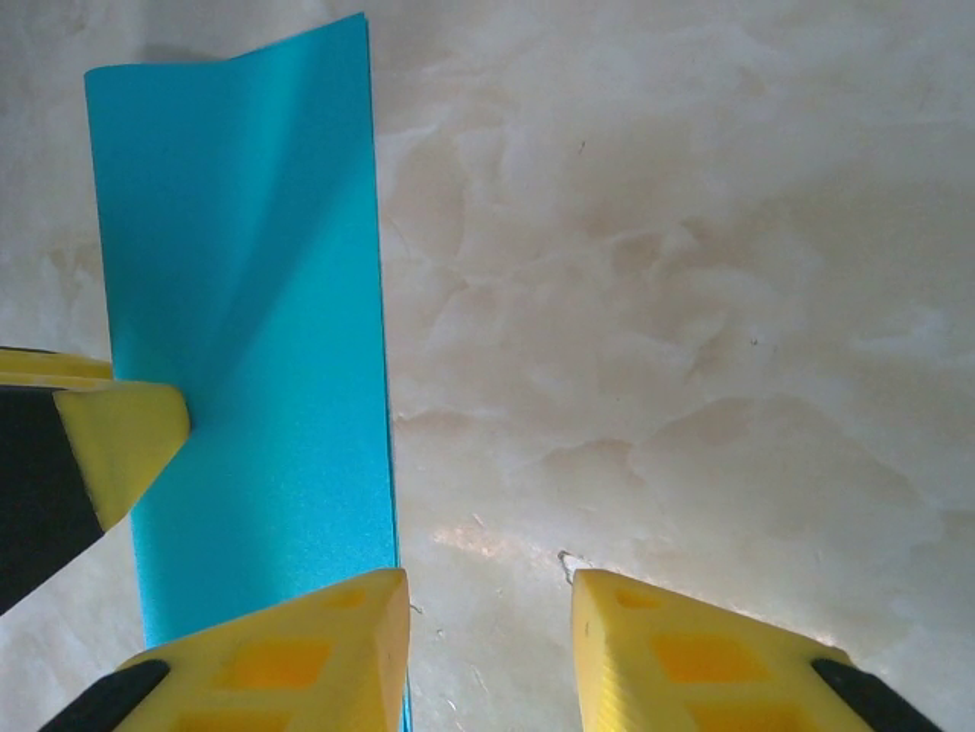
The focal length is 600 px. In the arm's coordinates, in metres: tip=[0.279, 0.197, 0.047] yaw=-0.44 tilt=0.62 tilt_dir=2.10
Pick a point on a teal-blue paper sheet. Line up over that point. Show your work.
Teal-blue paper sheet: at (235, 166)
Spot straight below the gripper: (582, 521)
Offset right in the picture ≈ -0.099 m
Offset up in the picture ≈ 0.083 m
Picture right, in the arm's axes = (cos(yaw), sin(yaw)) = (cos(-0.44), sin(-0.44)) = (0.905, -0.426)
Picture up, in the arm's axes = (-sin(yaw), cos(yaw)) = (0.426, 0.905)
Move = offset right × picture right + offset up × picture up = -0.099 × (0.905, -0.426) + 0.083 × (0.426, 0.905) = (-0.054, 0.117) m
New position = tip + move = (0.279, 0.197) + (-0.054, 0.117) = (0.225, 0.314) m
Length of the move = √((-0.054)² + 0.117²) = 0.129 m
Lined up to begin with (within 0.02 m)? 0.129 ≥ 0.02, so no
